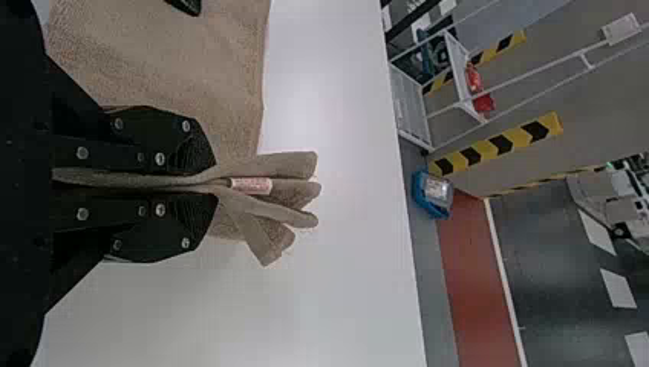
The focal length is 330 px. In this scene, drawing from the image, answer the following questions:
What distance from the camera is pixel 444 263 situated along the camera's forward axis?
2115mm

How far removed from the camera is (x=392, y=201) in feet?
1.516

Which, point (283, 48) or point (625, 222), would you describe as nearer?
point (283, 48)

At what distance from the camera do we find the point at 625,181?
6.426m

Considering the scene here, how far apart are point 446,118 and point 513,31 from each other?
65.0 cm

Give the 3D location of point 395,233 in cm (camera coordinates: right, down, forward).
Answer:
(8.8, 6.8, 44.3)

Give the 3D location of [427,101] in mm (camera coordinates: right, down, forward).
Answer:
(717, -588, 2419)

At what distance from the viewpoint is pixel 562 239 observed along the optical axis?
4264 millimetres

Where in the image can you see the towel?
(276, 167)

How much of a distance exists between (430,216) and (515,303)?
123.6cm

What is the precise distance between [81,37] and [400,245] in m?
0.393

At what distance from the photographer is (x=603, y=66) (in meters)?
1.621

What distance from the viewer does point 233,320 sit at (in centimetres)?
26.8

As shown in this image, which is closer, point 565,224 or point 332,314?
point 332,314

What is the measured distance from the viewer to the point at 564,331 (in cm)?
320.7

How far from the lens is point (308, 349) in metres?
0.305

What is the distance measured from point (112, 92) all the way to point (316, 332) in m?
0.272

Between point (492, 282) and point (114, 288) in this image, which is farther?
point (492, 282)
